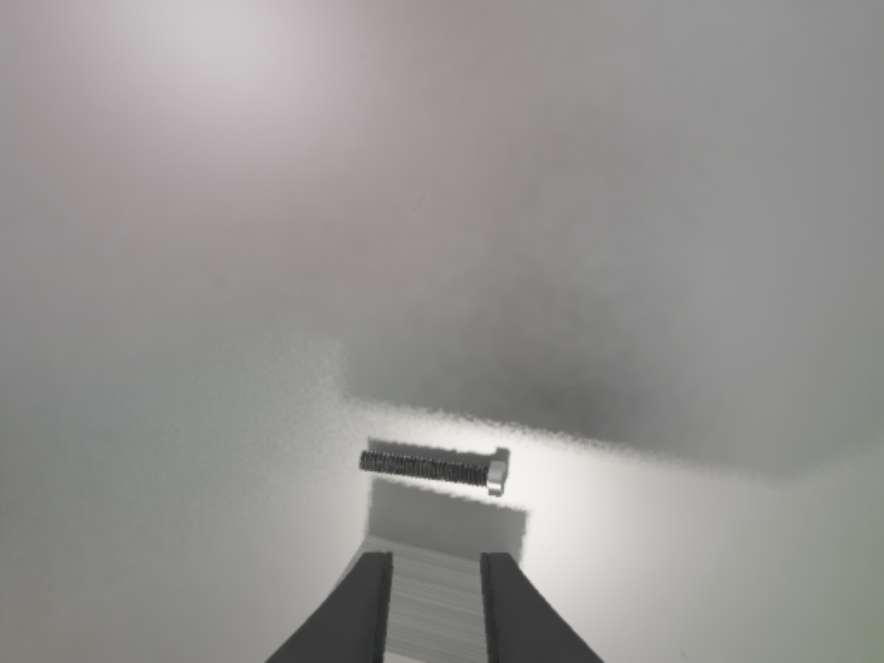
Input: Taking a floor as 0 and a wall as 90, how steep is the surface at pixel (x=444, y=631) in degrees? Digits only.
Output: 90
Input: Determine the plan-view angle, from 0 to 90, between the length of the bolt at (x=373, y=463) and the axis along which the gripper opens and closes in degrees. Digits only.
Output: 3
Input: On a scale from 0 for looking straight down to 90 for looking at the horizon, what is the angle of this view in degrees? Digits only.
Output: 16
